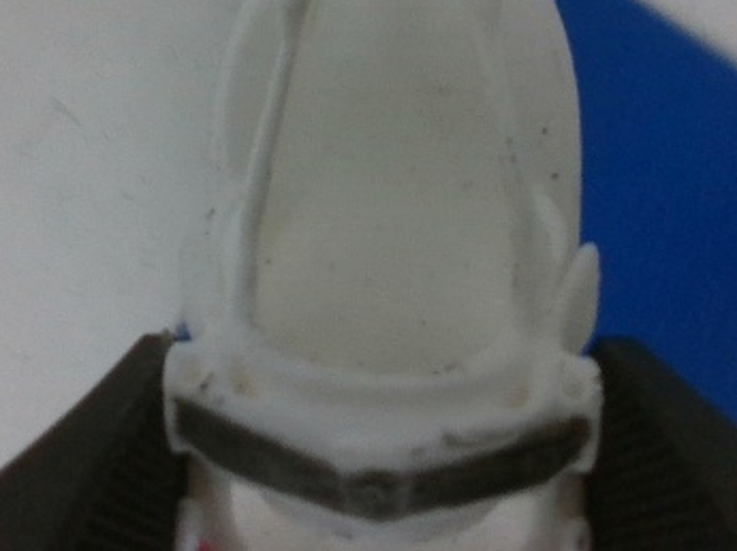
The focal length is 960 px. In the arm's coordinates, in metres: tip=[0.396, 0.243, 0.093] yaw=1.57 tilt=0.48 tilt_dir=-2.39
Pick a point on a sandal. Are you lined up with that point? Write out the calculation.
Sandal: at (377, 244)
Where the gripper would land: (379, 422)
Gap right in the picture ≈ -0.010 m
Gap up in the picture ≈ 0.019 m
Picture right, in the arm's axes = (cos(yaw), sin(yaw)) = (cos(1.57), sin(1.57)) = (0.001, 1.000)
Picture up, in the arm's axes = (-sin(yaw), cos(yaw)) = (-1.000, 0.001)
Move = gap right × picture right + gap up × picture up = -0.010 × (0.001, 1.000) + 0.019 × (-1.000, 0.001) = (-0.019, -0.010) m
Goal = tip + move = (0.396, 0.243) + (-0.019, -0.010) = (0.377, 0.233) m
Length of the move = √((-0.019)² + (-0.010)²) = 0.021 m
Lined up (within 0.02 m)? 0.021 ≥ 0.02, so no
